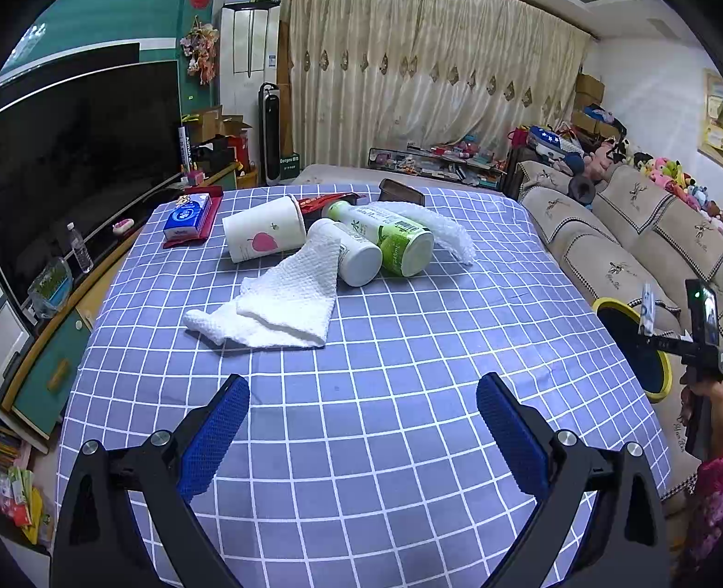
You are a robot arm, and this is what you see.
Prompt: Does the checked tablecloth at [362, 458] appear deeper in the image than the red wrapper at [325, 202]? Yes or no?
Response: No

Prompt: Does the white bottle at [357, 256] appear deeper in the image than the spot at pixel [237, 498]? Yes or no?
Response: Yes

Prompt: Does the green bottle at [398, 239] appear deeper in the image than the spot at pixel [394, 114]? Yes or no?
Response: No

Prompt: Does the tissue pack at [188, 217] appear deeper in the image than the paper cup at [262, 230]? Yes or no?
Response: Yes

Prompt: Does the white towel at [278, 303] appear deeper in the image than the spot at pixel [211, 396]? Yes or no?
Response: Yes

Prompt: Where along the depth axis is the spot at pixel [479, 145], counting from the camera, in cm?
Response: 241.3

